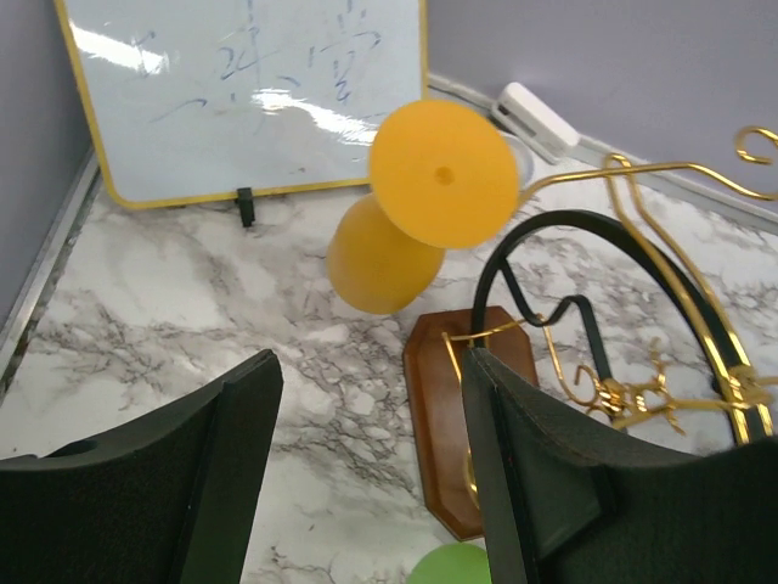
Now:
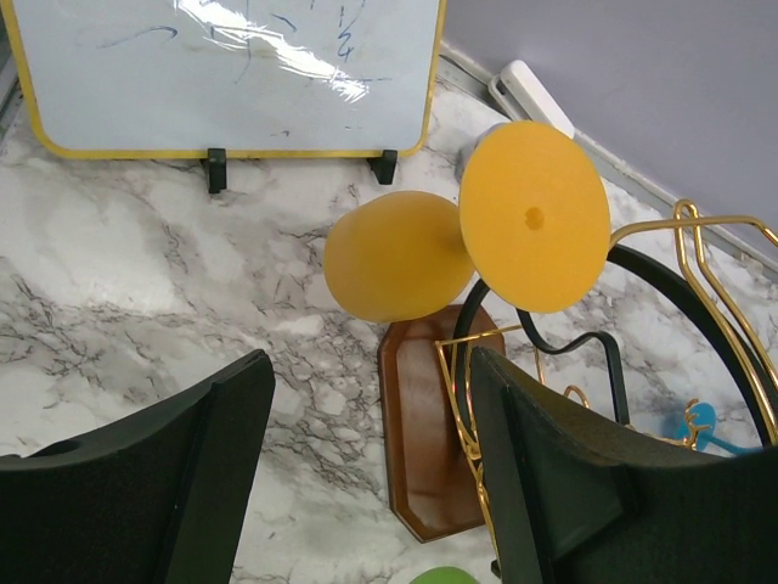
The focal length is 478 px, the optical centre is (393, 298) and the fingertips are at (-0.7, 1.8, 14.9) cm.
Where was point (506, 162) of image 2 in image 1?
[411, 134]
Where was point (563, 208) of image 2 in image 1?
[471, 165]
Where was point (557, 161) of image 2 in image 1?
[460, 127]
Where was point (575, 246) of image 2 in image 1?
[486, 193]
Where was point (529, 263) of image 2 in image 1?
[441, 211]
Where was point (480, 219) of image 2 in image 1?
[392, 183]
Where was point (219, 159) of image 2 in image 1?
[246, 197]
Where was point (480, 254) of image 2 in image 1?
[397, 212]
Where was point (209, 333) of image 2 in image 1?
[248, 344]
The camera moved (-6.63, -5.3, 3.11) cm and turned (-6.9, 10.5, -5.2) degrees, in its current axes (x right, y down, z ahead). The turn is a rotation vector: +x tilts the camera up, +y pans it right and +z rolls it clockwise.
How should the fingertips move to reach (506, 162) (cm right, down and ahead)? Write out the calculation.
Same point in image 1: (411, 134)
Lens distortion: small
Without the rotation = (411, 134) rotated by (6.9, -10.5, 5.2) degrees = (340, 63)
Parallax in x = 340 − 506 = -166 px
Pixels from centre = 340 − 393 = -53 px
Depth = (focal length × move right − pixels from centre × move ahead) / parallax = (478 × (-6.63) − (-53) × 3.11) / (-166) = (-3169.14 − (-164.83)) / (-166) = -3004.31 / (-166) = 18.1 cm
Right of the camera = (x − centre x) × depth / focal length = (506 − 393) × 18.1 / 478 = 4.3 cm
Down from the camera = (y − centre y) × depth / focal length = (162 − 298) × 18.1 / 478 = -5.1 cm
Offset = (right, down, depth) − fingertips = (4.3, -5.1, 18.1) − (-0.7, 1.8, 14.9) = (5.0, -6.9, 3.2) cm
Would the fingertips close on that exact spot? no
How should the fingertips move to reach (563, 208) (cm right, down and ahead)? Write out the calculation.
Same point in image 1: (471, 165)
Lens distortion: small
Without the rotation = (471, 165) rotated by (6.9, -10.5, 5.2) degrees = (399, 107)
Parallax in x = 399 − 563 = -164 px
Pixels from centre = 399 − 393 = 6 px
Depth = (focal length × move right − pixels from centre × move ahead) / parallax = (478 × (-6.63) − 6 × 3.11) / (-164) = (-3169.14 − 18.66) / (-164) = -3187.8 / (-164) = 19.4 cm
Right of the camera = (x − centre x) × depth / focal length = (563 − 393) × 19.4 / 478 = 6.9 cm
Down from the camera = (y − centre y) × depth / focal length = (208 − 298) × 19.4 / 478 = -3.7 cm
Offset = (right, down, depth) − fingertips = (6.9, -3.7, 19.4) − (-0.7, 1.8, 14.9) = (7.6, -5.5, 4.5) cm
Would the fingertips close on that exact spot? no
